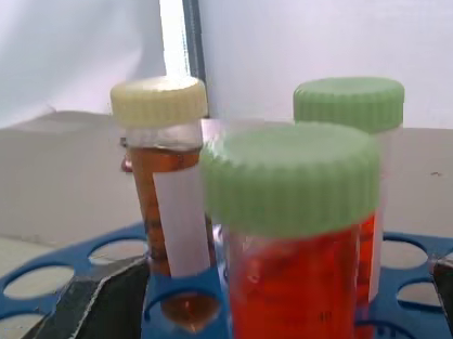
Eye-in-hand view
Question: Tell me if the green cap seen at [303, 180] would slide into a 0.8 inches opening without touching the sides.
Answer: No.

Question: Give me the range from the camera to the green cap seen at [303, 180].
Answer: Looks like 7.4 centimetres.

